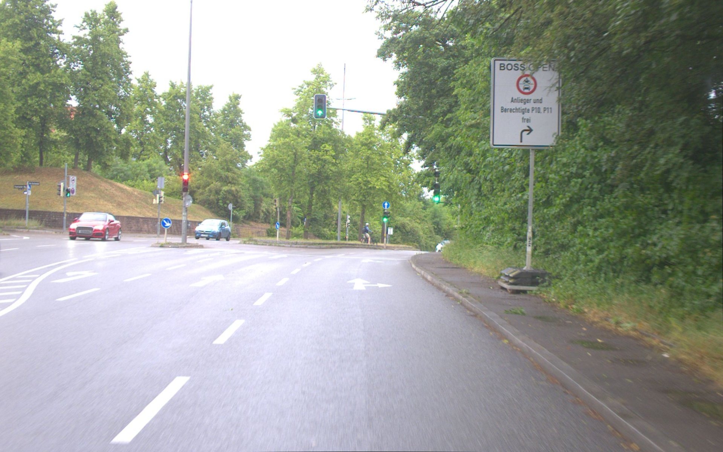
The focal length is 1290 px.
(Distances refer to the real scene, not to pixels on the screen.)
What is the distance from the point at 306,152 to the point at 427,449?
233 feet

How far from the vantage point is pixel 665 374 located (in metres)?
11.3

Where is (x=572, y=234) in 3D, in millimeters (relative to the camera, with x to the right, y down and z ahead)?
(3778, 232, 22827)

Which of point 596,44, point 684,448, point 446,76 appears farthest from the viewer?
point 446,76

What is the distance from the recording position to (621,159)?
19.2 meters

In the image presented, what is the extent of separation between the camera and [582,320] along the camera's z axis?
658 inches

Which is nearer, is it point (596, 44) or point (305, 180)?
point (596, 44)

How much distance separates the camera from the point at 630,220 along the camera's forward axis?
62.7 feet

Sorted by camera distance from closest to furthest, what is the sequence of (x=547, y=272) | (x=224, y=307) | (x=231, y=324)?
(x=231, y=324) → (x=224, y=307) → (x=547, y=272)

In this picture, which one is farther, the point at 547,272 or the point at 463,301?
the point at 547,272

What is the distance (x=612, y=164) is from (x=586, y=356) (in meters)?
7.72

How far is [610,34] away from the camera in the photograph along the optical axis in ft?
48.7

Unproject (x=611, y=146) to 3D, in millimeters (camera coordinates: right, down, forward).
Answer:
(3908, -1148, 19978)

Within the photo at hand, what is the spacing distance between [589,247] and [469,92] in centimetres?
1884

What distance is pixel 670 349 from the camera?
1310 centimetres

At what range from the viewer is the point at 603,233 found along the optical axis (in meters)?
19.4

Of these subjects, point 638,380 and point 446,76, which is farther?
point 446,76

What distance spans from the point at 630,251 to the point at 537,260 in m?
6.57

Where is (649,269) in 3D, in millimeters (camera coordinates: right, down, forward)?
(4102, 671, 18258)

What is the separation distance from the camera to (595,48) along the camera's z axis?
14.7 metres

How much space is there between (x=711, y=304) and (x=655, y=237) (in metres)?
3.24

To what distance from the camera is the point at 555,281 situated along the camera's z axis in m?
22.1

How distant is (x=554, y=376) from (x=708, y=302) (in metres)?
3.32
